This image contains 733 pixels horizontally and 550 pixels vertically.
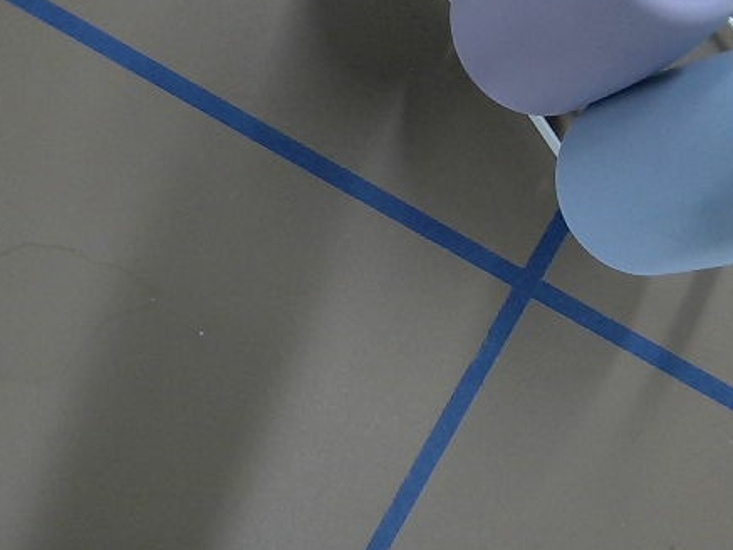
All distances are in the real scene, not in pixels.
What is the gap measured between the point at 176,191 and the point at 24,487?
0.158 m

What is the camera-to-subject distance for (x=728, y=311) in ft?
1.233

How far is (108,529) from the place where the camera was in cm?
37.8

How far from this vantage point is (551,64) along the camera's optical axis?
259mm

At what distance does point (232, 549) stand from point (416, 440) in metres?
0.102

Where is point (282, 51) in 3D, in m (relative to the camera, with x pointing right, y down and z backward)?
(-0.040, -0.107, -0.366)

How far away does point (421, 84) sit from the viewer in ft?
1.206

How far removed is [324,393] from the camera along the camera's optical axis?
1.232ft

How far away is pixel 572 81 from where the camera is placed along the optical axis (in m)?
0.265

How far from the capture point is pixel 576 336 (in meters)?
0.376

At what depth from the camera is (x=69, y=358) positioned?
373mm

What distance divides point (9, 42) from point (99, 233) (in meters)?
0.100

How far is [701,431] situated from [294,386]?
0.653 ft

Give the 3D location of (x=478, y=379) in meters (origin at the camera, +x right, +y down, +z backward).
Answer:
(0.054, 0.050, -0.376)

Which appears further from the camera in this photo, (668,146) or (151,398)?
(151,398)

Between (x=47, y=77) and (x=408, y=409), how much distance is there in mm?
234

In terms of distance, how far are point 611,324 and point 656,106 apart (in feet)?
0.493

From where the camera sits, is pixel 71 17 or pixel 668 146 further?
pixel 71 17

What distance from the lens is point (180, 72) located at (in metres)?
0.366

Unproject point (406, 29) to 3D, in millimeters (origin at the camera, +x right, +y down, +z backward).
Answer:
(19, -118, -366)
